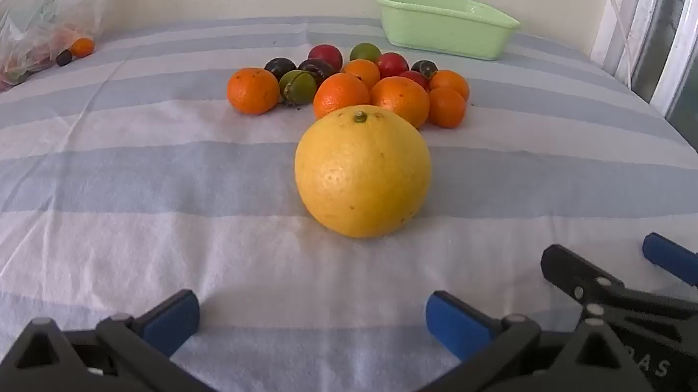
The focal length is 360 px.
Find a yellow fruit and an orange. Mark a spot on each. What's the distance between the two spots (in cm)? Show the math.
Yellow fruit: at (361, 161), depth ≈ 14.1 cm
Orange: at (399, 95), depth ≈ 21.2 cm
Gap across the image ≈ 6.1 cm
Depth gap = 21.2 − 14.1 = 7.1 cm
Straight-line distance = √(gap across the image² + depth gap²) = √(6.1² + 7.1²) = 9.4 cm
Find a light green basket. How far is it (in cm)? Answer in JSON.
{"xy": [423, 20], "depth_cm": 33.4}
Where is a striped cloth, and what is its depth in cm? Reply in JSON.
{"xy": [115, 183], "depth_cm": 20.0}
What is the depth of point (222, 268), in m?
0.160
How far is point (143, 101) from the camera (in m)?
0.273
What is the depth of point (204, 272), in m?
0.158
